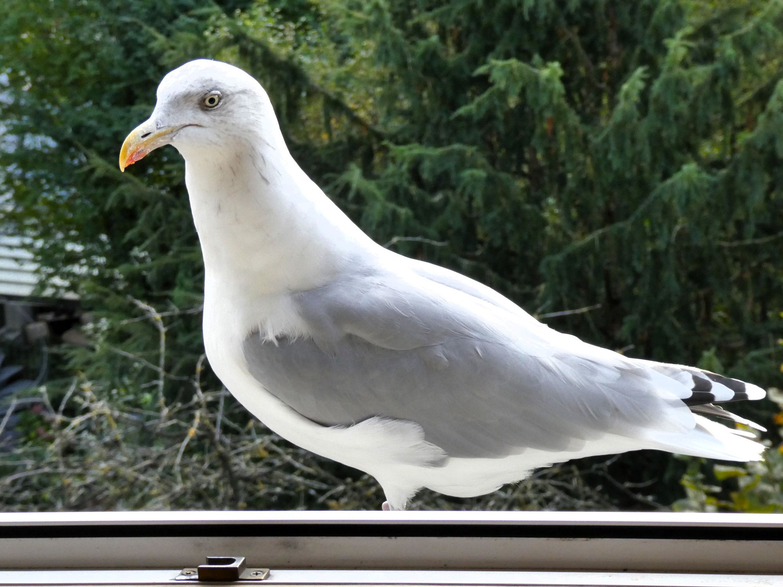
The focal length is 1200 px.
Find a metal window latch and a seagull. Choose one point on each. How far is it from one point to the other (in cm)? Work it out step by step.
Metal window latch: at (223, 570), depth ≈ 91.7 cm
Seagull: at (397, 327), depth ≈ 91.4 cm
Offset in the image plane ≈ 22.8 cm
Depth offset = 91.7 − 91.4 = 0.3 cm
Straight-line distance = √(offset in the image plane² + depth offset²) = √(22.8² + 0.3²) = 22.8 cm
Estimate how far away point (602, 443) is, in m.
0.94
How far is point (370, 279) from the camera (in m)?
0.93
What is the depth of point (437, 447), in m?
0.91
